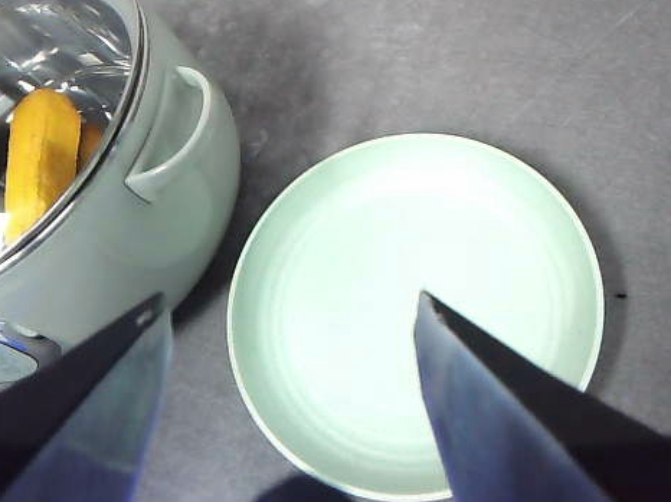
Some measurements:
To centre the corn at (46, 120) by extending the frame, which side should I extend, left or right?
left
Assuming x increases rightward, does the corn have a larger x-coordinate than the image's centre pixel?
no
